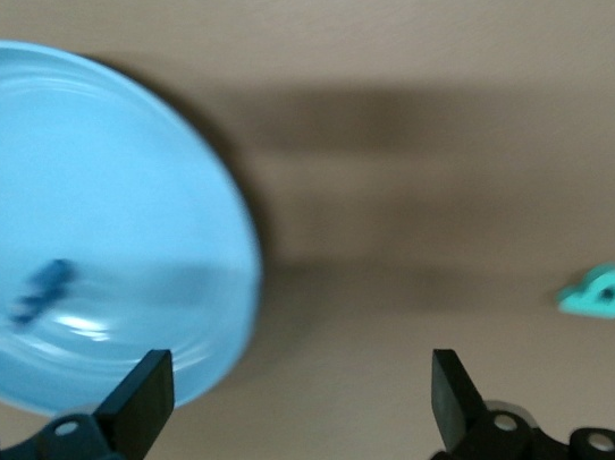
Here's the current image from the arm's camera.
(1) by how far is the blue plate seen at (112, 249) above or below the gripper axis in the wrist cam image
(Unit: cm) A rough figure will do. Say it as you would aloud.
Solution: up three centimetres
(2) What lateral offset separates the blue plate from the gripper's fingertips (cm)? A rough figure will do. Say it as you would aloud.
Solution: left ten centimetres
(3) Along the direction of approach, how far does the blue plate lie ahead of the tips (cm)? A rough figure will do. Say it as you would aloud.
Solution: six centimetres
